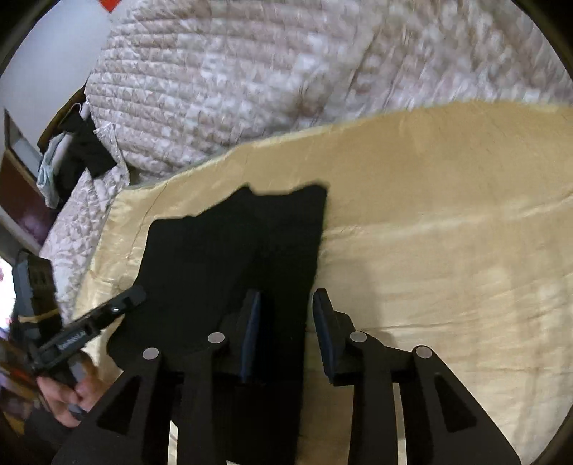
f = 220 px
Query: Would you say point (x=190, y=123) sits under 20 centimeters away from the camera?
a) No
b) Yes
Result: a
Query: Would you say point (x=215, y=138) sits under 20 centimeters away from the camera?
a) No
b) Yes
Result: a
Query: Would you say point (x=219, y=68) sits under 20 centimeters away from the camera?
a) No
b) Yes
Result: a
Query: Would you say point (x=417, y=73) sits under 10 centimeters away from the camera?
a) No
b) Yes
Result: a
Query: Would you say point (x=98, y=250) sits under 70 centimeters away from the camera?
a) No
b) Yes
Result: b
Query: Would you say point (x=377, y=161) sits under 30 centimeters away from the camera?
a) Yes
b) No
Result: a
